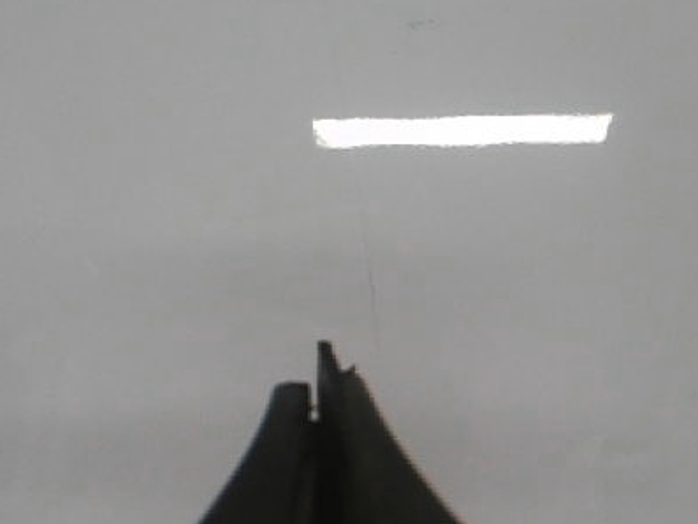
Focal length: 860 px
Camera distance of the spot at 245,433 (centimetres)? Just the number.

32

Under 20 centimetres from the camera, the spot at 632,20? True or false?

False

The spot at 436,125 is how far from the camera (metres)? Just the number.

0.31

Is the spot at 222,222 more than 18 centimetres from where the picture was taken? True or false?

True

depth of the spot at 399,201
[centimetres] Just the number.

31

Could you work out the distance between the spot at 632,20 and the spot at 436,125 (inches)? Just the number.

3

